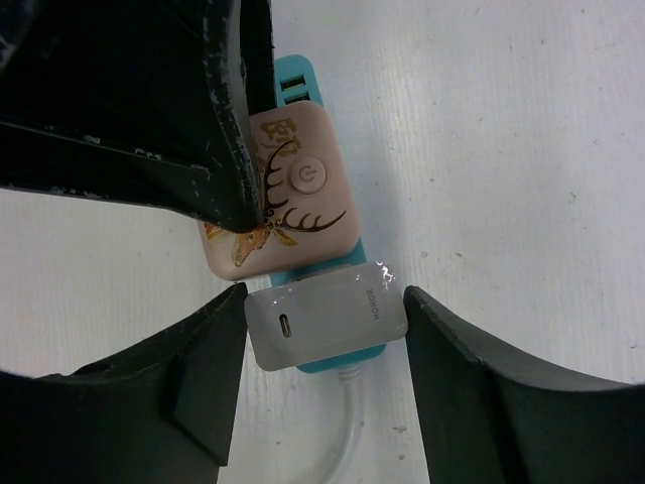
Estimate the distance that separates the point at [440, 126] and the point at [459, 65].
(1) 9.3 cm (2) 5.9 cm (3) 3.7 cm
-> (3)
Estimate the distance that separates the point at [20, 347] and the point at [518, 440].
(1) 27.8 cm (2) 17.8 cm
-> (1)
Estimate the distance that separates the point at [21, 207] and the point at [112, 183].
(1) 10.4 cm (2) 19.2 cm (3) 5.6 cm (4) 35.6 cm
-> (2)
